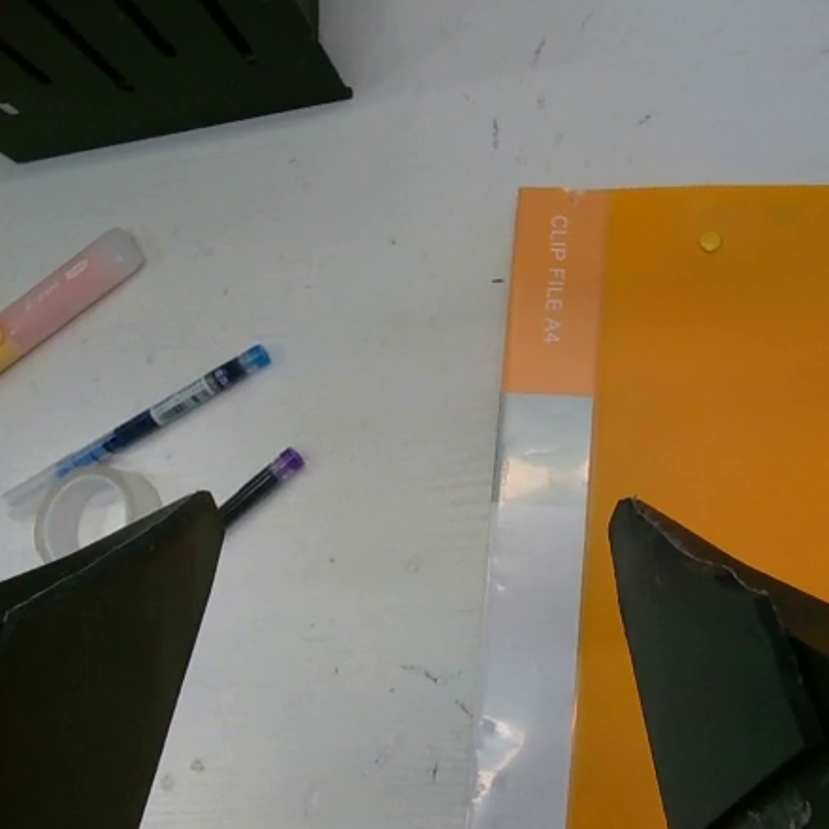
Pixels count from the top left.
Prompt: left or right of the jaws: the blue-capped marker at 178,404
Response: Left.

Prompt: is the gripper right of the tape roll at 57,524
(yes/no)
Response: Yes.

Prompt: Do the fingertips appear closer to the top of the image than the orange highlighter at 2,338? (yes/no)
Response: No.

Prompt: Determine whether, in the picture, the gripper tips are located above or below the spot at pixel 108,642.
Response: Above.

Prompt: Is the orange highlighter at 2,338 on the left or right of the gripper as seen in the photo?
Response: Left.

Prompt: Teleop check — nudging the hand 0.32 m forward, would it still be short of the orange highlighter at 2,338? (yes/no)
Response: No.

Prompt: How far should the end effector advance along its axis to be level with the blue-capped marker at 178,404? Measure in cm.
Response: 13.4 cm.

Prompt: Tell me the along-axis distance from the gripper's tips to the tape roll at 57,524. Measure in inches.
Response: 3.6 in.

